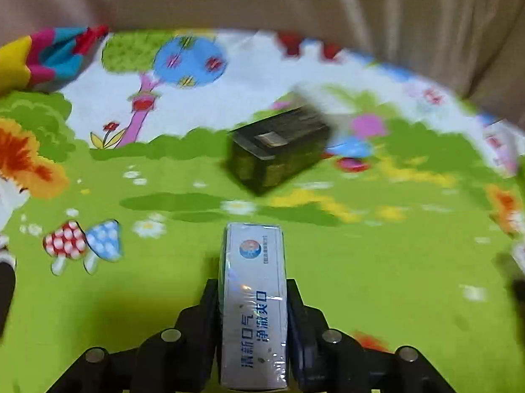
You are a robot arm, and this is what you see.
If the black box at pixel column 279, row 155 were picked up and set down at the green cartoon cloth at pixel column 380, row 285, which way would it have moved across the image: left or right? right
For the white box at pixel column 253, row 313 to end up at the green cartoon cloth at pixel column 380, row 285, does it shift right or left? right
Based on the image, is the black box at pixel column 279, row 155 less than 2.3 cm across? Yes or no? No.
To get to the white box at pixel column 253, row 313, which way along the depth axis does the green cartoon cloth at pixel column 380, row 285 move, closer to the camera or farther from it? closer
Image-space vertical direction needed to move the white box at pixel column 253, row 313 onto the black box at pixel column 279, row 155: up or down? up
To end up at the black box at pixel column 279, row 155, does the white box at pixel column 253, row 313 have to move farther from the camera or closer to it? farther
